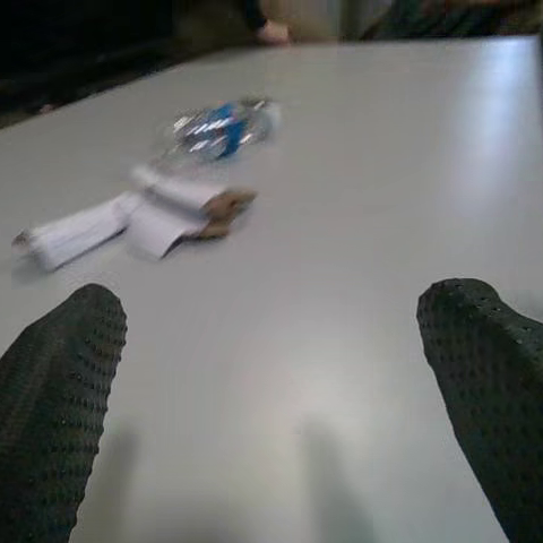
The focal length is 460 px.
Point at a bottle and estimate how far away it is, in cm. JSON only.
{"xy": [204, 136], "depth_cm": 44.3}
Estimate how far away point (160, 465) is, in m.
0.178
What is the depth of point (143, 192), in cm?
40.4
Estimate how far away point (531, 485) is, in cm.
6.6
